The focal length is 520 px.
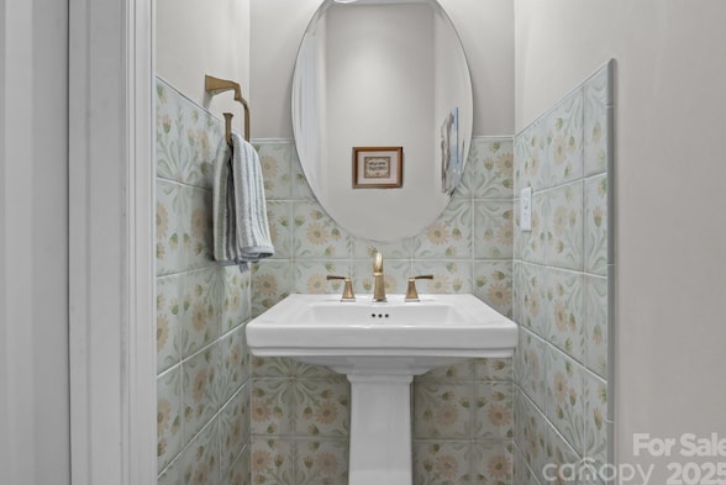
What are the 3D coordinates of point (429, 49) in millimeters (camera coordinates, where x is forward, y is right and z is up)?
(1732, 221, 645)

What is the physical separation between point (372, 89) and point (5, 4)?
1.09 m

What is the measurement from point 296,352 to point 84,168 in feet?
1.90

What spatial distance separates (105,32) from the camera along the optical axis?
3.18 ft

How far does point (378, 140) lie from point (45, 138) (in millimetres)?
1030

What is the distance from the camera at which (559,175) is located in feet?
4.13

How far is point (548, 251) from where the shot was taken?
1.34 metres

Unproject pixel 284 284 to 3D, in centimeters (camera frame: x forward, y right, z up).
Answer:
(175, -26, -14)

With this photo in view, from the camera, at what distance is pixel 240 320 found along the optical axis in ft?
5.40

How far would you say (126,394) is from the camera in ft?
3.17

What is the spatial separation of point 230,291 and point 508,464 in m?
1.06

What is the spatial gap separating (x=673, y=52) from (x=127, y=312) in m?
1.01

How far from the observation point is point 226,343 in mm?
1509

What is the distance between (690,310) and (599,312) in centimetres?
29

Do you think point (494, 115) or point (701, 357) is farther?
point (494, 115)

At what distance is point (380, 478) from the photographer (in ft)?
4.55

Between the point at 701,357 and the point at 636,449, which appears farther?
the point at 636,449

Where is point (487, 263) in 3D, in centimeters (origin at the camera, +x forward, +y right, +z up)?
(171, 41, -7)

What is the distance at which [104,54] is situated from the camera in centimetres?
97

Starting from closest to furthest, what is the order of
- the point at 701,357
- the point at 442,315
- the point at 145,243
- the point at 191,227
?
the point at 701,357
the point at 145,243
the point at 191,227
the point at 442,315

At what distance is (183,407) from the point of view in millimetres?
1205

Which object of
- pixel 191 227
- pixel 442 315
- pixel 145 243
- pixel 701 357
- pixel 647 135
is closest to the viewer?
pixel 701 357

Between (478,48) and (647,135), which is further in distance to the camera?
(478,48)
